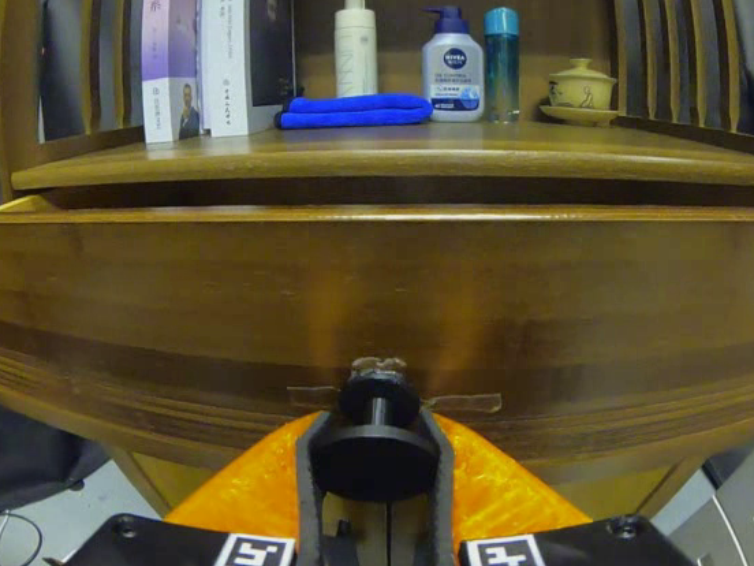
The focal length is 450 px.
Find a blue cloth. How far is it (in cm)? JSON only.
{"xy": [377, 108], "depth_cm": 37.1}
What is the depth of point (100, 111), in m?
0.32
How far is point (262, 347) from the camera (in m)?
0.14
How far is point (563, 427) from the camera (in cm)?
14.0
